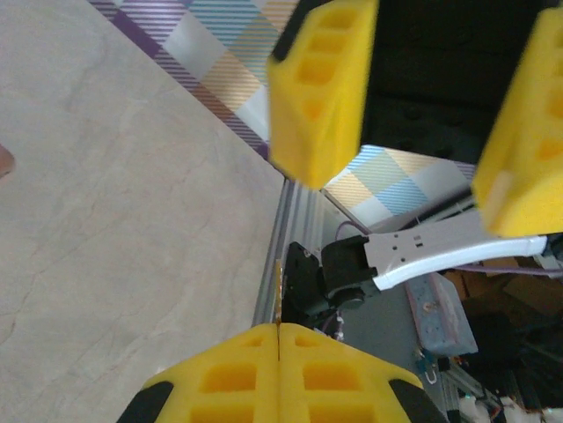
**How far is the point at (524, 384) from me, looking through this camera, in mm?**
about 2678 mm

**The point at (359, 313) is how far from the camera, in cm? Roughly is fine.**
about 67 cm

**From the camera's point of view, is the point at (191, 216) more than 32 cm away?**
yes

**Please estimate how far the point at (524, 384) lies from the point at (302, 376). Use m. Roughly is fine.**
about 3.51 m

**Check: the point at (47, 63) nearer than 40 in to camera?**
yes

